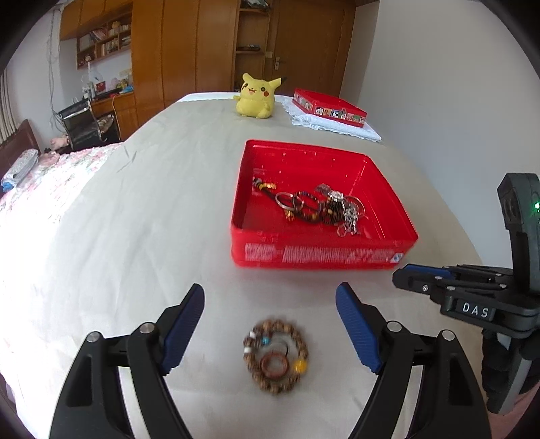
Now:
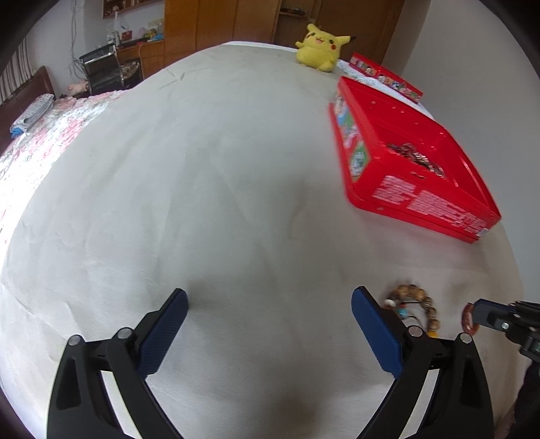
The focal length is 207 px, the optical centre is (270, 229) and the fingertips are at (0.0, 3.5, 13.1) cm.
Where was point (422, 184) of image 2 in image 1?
[281, 242]
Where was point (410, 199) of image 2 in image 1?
[278, 255]
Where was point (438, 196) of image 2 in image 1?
[305, 246]
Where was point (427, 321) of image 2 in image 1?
[297, 350]
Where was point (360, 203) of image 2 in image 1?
[242, 263]
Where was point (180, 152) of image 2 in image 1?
[125, 241]
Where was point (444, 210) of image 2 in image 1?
[324, 254]
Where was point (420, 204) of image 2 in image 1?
[292, 256]
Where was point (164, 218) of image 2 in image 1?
[118, 287]
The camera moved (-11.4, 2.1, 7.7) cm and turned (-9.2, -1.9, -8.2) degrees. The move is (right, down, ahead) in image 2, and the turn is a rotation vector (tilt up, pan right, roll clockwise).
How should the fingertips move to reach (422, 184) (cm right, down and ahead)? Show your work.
In image 1: (281, 242)
Lens distortion: too large to triangulate
Depth ~ 14.2 cm
Right of the camera ~ 13.3 cm
Down from the camera ~ -4.0 cm
Offset = (right, down, depth) - fingertips = (13.3, -4.0, 14.2) - (0.0, 3.5, 13.1) = (13.3, -7.5, 1.1) cm
Between the fingers? no
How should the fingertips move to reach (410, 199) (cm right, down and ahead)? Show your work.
In image 1: (278, 255)
Lens distortion: too large to triangulate
Depth ~ 16.0 cm
Right of the camera ~ 13.1 cm
Down from the camera ~ -2.8 cm
Offset = (right, down, depth) - fingertips = (13.1, -2.8, 16.0) - (0.0, 3.5, 13.1) = (13.1, -6.3, 2.9) cm
Between the fingers? no
